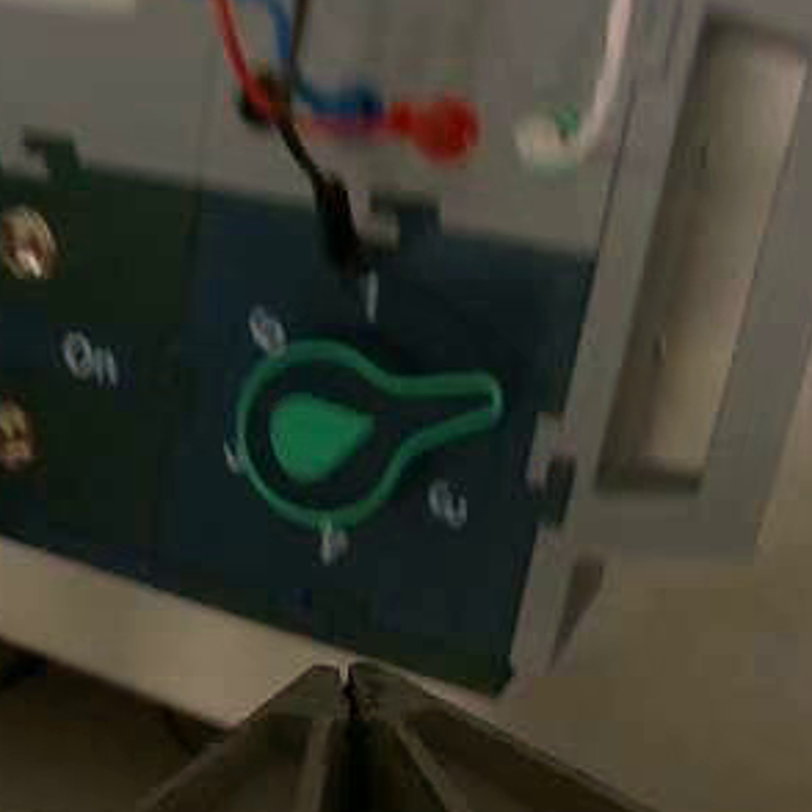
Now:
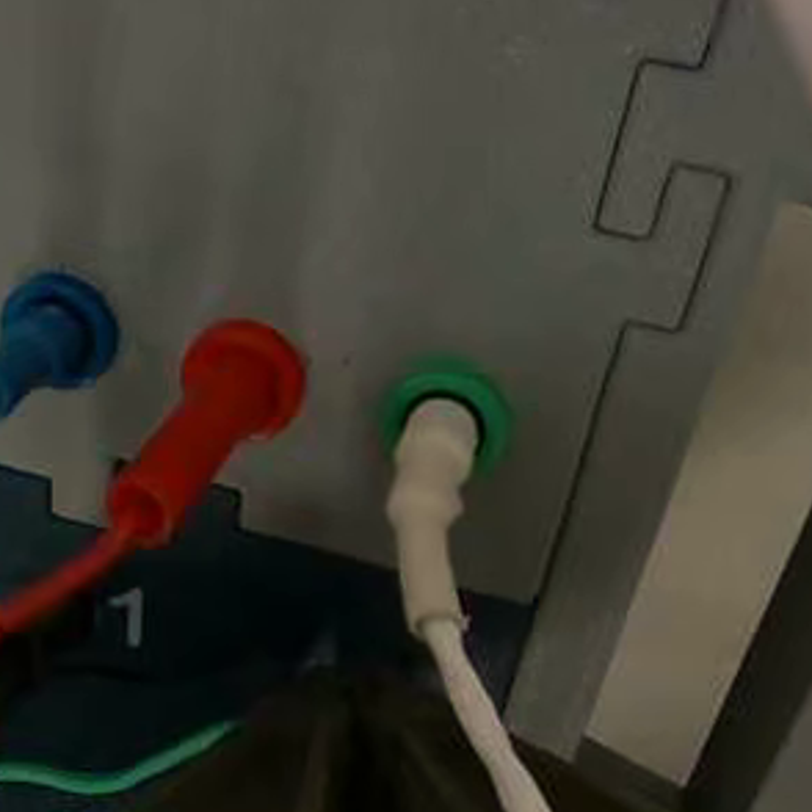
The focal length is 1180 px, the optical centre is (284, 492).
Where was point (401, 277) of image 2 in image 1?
[527, 70]
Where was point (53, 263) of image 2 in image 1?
[353, 82]
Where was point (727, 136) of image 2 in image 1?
out of view
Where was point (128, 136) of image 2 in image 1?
[399, 11]
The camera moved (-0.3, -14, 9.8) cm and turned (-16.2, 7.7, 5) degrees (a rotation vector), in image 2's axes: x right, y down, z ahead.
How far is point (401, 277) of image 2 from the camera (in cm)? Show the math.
Match in image 1: (527, 70)
Lens distortion: small
Without the rotation = (527, 70) rotated by (16.2, -7.7, -5) degrees = (331, -366)
Disparity in y = -366 - 277 = -643 px
Pixels from centre = -366 - 492 = -858 px
Depth = (focal length × move down - pixels from centre × move ahead) / disparity = (1180 × (-14) - (-858) × 9.8) / (-643) = (-16520 - (-8408.4)) / (-643) = -8111.6 / (-643) = 12.6 cm
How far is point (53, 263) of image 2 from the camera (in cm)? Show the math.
Match in image 1: (353, 82)
Lens distortion: small
Without the rotation = (353, 82) rotated by (16.2, -7.7, -5) degrees = (133, -346)
Disparity in y = -346 - 263 = -609 px
Pixels from centre = -346 - 492 = -838 px
Depth = (focal length × move down - pixels from centre × move ahead) / disparity = (1180 × (-14) - (-838) × 9.8) / (-609) = (-16520 - (-8212.4)) / (-609) = -8307.6 / (-609) = 13.6 cm
